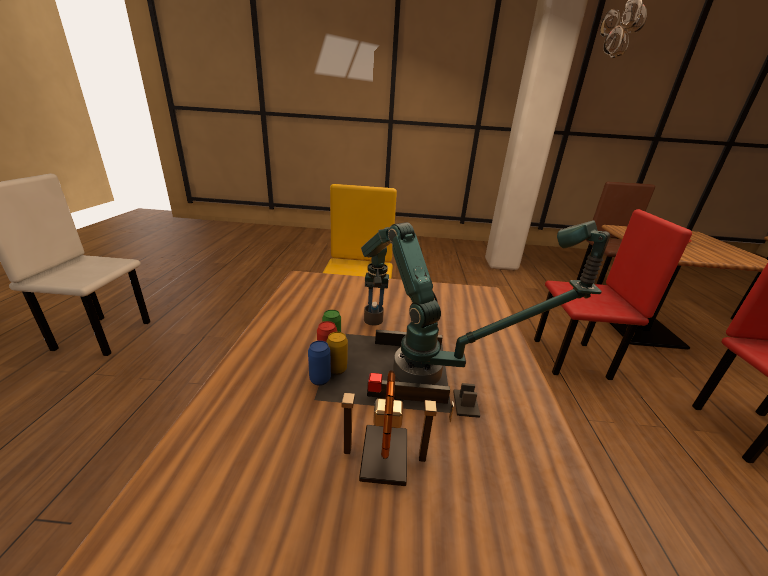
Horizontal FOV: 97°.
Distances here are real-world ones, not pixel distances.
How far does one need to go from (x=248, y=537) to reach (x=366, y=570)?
8.57 inches

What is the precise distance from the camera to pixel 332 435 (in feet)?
2.68

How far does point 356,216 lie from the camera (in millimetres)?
2308

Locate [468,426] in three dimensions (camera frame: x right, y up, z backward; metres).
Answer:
(0.213, -0.349, -0.865)

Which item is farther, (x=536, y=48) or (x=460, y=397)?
(x=536, y=48)

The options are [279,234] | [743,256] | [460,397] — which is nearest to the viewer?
[460,397]

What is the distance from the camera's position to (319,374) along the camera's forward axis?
0.94 meters

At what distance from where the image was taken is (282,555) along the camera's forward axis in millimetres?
593

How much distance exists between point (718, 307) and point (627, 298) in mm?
1979

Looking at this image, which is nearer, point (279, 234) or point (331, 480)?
point (331, 480)

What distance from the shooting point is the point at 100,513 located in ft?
4.32

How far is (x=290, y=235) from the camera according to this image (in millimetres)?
4306

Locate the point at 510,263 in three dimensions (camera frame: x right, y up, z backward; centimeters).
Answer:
(133.9, 25.9, -363.4)

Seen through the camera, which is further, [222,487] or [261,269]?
[261,269]

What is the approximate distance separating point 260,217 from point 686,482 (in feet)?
15.36

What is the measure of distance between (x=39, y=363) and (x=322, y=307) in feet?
6.40

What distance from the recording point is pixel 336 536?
24.57 inches

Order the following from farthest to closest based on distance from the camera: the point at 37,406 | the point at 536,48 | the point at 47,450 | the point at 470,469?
the point at 536,48, the point at 37,406, the point at 47,450, the point at 470,469

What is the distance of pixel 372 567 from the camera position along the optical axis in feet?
1.92

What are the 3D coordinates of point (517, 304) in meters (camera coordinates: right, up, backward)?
(1.176, -0.145, -3.024)

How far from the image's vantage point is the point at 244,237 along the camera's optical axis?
13.598ft

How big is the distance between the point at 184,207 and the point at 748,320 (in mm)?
5519

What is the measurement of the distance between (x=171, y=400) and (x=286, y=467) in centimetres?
145.0
